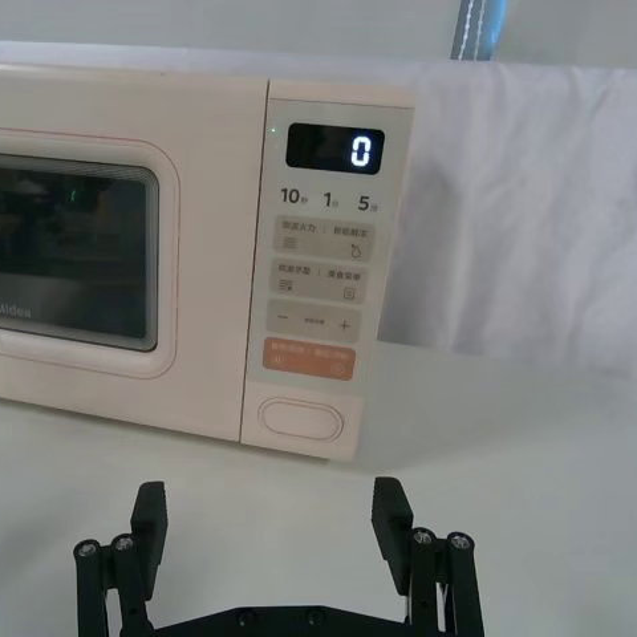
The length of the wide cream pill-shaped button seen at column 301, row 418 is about 5.7 centimetres.
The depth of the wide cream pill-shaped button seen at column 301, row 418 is 35.2 centimetres.
